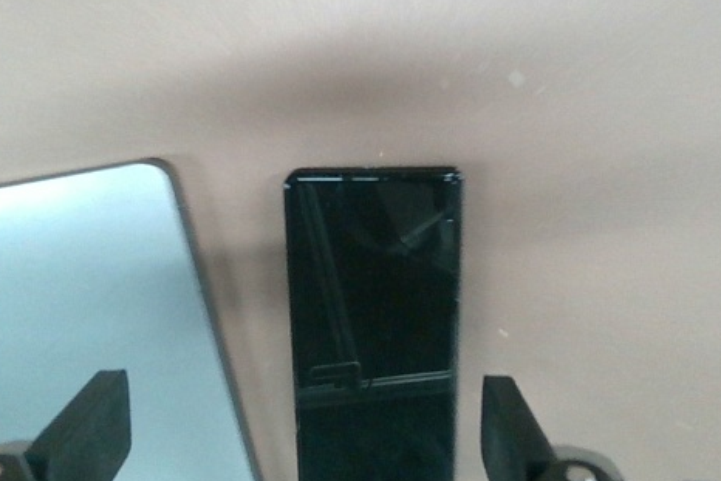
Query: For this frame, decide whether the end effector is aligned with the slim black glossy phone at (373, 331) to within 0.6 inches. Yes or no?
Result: No.
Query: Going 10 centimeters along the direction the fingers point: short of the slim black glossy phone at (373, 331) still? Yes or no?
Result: No.
